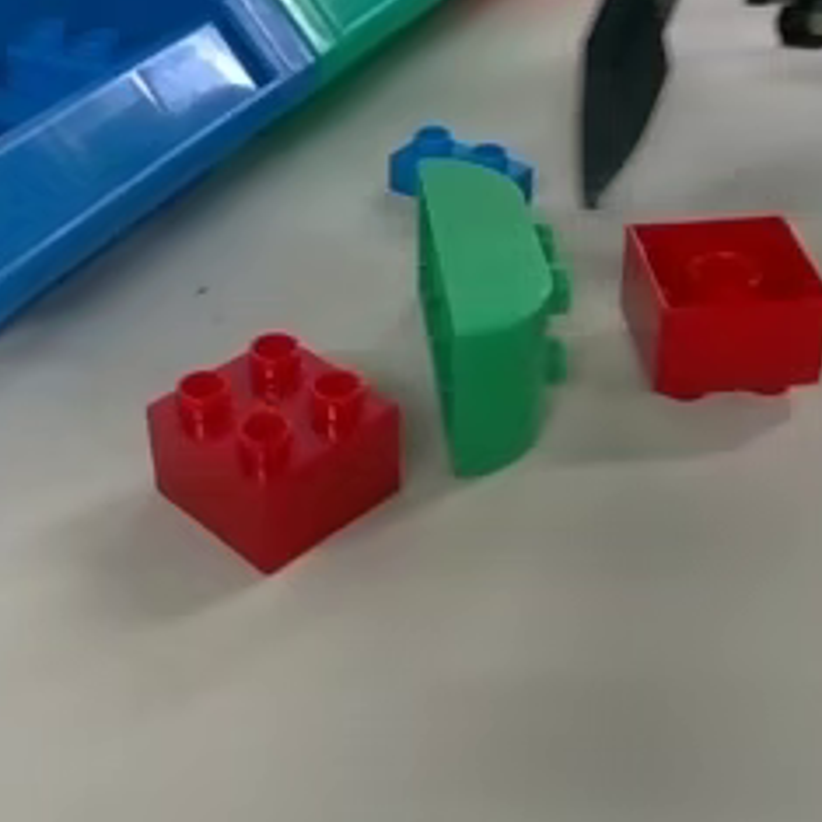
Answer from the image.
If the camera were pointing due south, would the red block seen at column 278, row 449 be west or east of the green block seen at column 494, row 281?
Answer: east
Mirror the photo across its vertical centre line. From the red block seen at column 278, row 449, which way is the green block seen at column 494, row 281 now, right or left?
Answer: left
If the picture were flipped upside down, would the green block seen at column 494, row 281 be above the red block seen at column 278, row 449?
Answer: no
